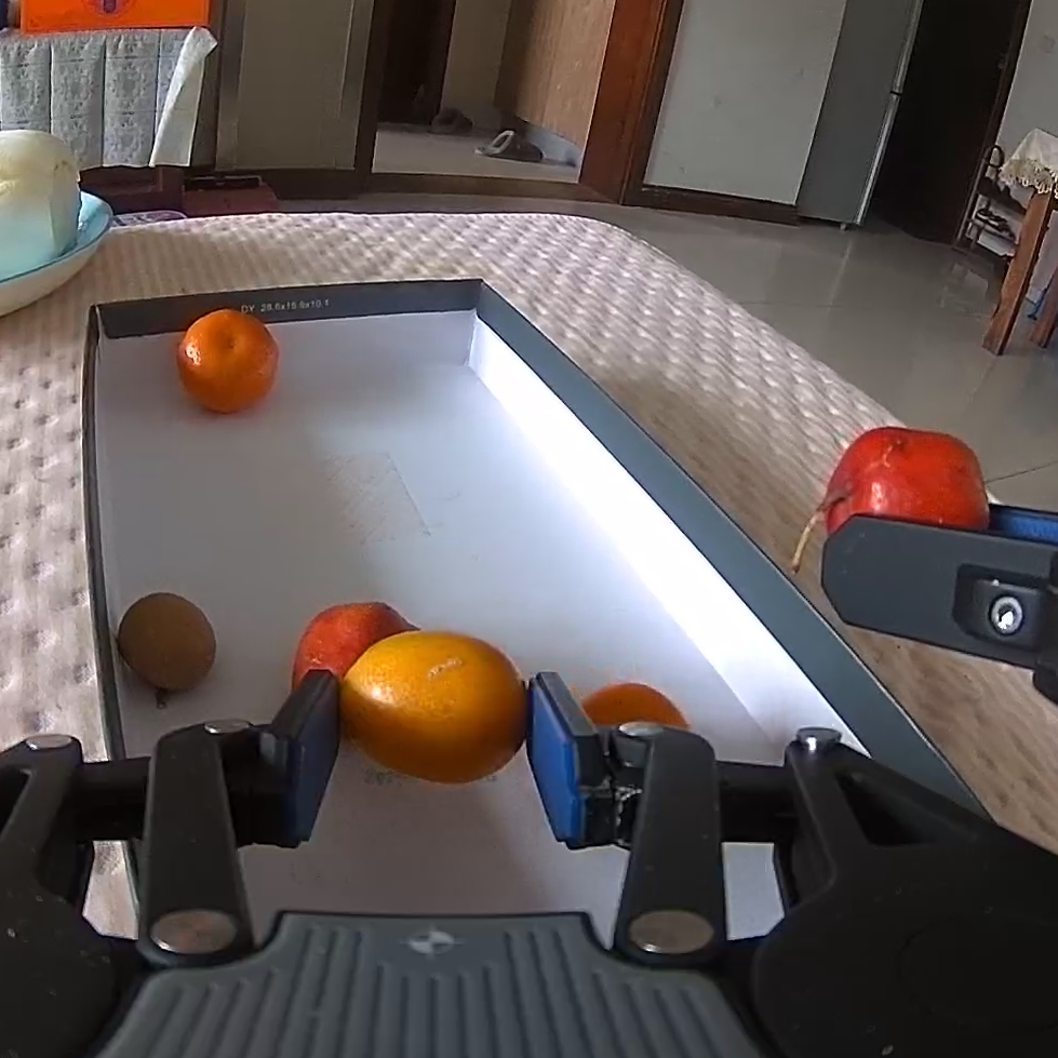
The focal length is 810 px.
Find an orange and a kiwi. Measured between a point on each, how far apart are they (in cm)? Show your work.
Orange: at (229, 359), depth ≈ 29.4 cm
Kiwi: at (163, 632), depth ≈ 19.4 cm
Offset in the image plane ≈ 8.7 cm
Depth offset = 29.4 - 19.4 = 10.0 cm
Distance = √(offset in the image plane² + depth offset²) = √(8.7² + 10.0²) = 13.3 cm
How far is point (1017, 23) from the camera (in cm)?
274.8
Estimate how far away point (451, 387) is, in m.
0.350
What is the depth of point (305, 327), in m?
0.333
